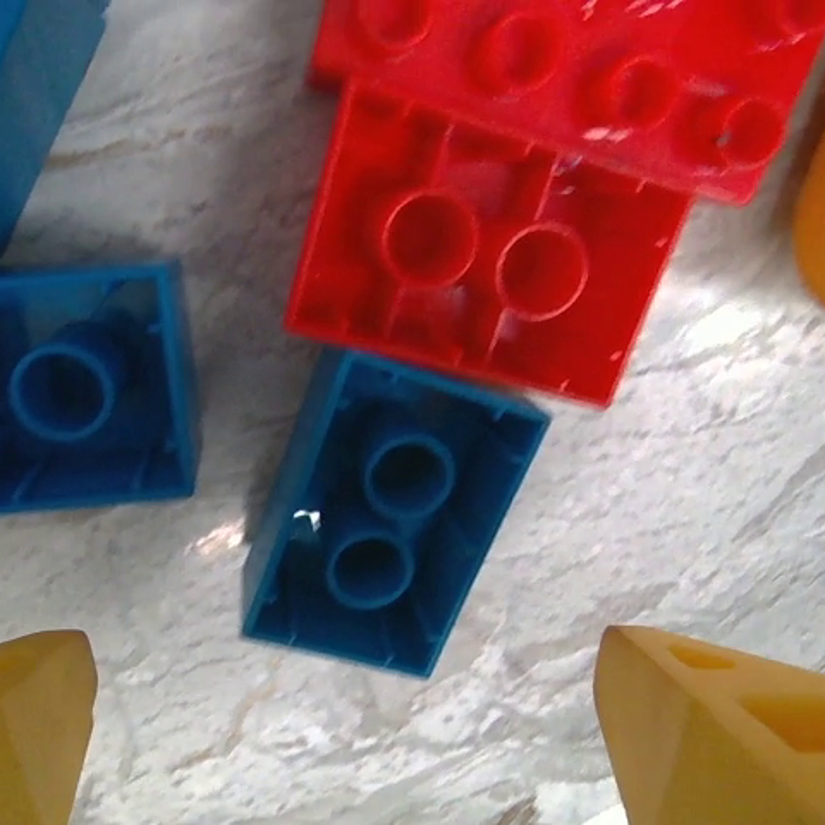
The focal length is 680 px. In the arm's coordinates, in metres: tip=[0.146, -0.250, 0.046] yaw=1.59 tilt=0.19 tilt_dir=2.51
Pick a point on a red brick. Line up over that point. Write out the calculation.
Red brick: pixel (488, 265)
Where the gripper would land: (332, 612)
Error right in the image ~ 0.021 m
Error up in the image ~ 0.054 m
Image right, in the arm's axes = (cos(yaw), sin(yaw)) = (cos(1.59), sin(1.59)) = (-0.019, 1.000)
Image up, in the arm's axes = (-sin(yaw), cos(yaw)) = (-1.000, -0.019)
Move = error right * image right + error up * image up = 0.021 * (-0.019, 1.000) + 0.054 * (-1.000, -0.019) = (-0.054, 0.020) m
New position = tip + move = (0.146, -0.250) + (-0.054, 0.020) = (0.092, -0.230) m
Distance to move = sqrt((-0.054)**2 + 0.020**2) = 0.058 m
Already lined up (within 0.02 m)? 0.058 >= 0.02, so no
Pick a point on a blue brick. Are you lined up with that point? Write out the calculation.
Blue brick: pixel (394, 509)
Where the gripper would land: (332, 612)
Error right in the image ~ 0.009 m
Error up in the image ~ 0.018 m
Image right, in the arm's axes = (cos(yaw), sin(yaw)) = (cos(1.59), sin(1.59)) = (-0.019, 1.000)
Image up, in the arm's axes = (-sin(yaw), cos(yaw)) = (-1.000, -0.019)
Move = error right * image right + error up * image up = 0.009 * (-0.019, 1.000) + 0.018 * (-1.000, -0.019) = (-0.018, 0.009) m
New position = tip + move = (0.146, -0.250) + (-0.018, 0.009) = (0.128, -0.241) m
Distance to move = sqrt((-0.018)**2 + 0.009**2) = 0.02012 m
Lined up (within 0.02 m)? 0.02012 >= 0.02, so no
